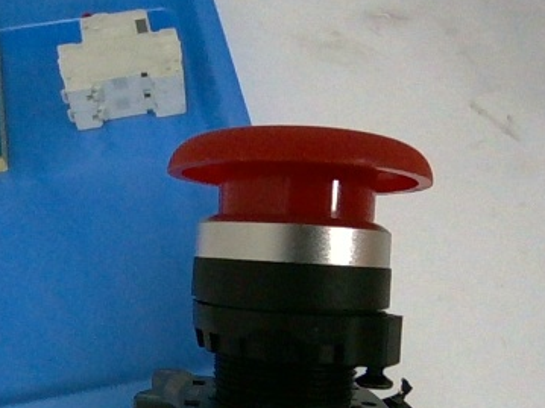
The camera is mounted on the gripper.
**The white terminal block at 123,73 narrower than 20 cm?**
Yes

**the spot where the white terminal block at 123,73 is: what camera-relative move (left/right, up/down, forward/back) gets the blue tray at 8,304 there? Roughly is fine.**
Right: 6 cm; up: 14 cm; forward: 3 cm

